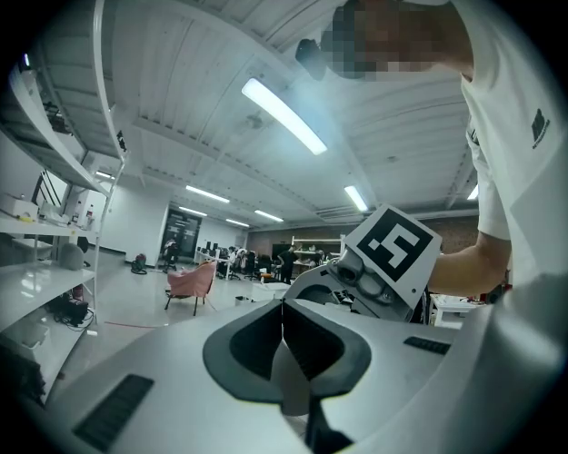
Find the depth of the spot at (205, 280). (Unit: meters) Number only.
2.032
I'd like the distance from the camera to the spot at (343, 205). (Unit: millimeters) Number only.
4207
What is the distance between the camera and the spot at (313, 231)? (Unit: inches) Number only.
198.8
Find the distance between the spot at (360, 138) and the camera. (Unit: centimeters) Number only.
172.4
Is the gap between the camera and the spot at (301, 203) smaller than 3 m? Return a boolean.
False
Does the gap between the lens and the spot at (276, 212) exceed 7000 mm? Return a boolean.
False
